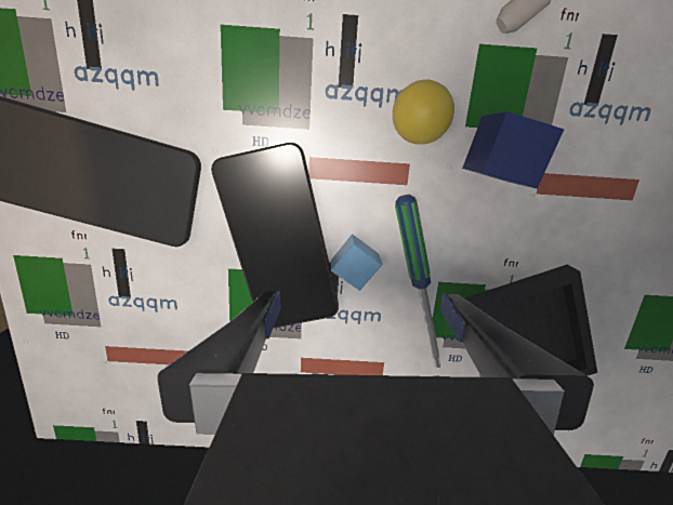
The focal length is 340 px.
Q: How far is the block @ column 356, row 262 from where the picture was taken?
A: About 250 millimetres.
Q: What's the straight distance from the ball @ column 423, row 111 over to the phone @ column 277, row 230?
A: I get 132 millimetres.
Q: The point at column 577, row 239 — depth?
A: Roughly 273 millimetres from the viewpoint.
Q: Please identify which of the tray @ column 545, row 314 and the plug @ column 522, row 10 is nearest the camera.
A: Should be the plug.
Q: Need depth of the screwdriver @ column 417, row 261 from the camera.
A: I'd say 262 millimetres.
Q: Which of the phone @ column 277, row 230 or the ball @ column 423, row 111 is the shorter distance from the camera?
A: I'd say the ball.
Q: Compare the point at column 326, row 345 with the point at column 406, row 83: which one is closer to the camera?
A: The point at column 406, row 83, it seems.
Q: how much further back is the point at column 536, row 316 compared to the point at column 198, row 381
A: by 192 millimetres
